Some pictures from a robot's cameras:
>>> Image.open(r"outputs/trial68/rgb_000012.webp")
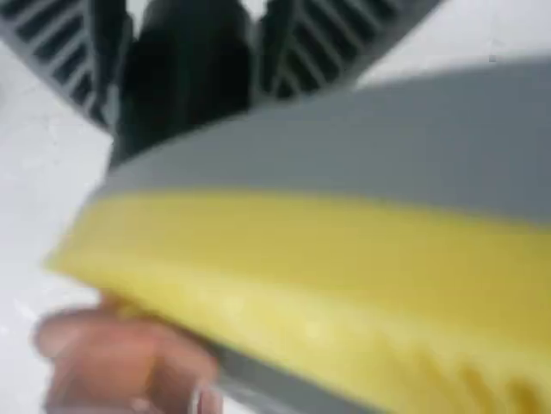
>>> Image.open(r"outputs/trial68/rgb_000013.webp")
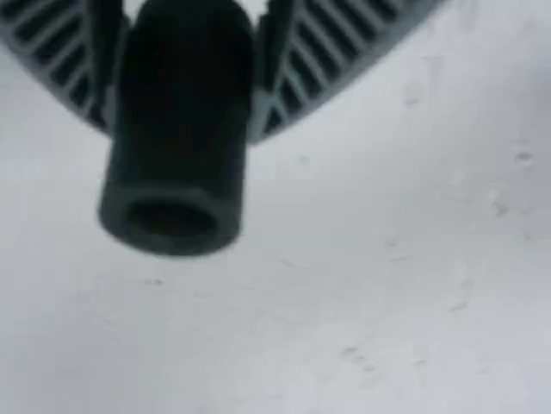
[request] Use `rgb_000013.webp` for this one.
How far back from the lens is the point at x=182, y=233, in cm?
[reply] 6
